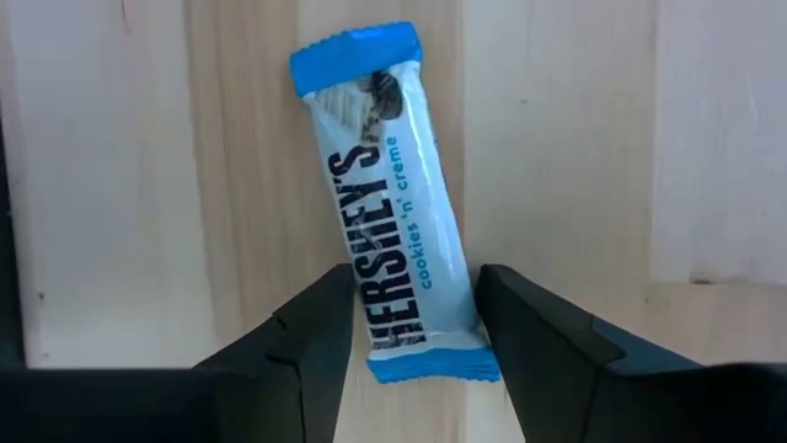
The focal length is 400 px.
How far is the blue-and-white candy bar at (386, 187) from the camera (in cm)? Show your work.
True size ≈ 9.0 cm
Opposite edges: (348, 31), (434, 376)
Apparent size = √((434 − 348)² + (376 − 31)²) = 356 px
Distance = focal length × true size ÷ apparent size = 400 × 9.0 ÷ 356 = 10.1 cm
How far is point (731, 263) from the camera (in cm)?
9.7
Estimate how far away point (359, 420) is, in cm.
11.5
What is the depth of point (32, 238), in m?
0.124
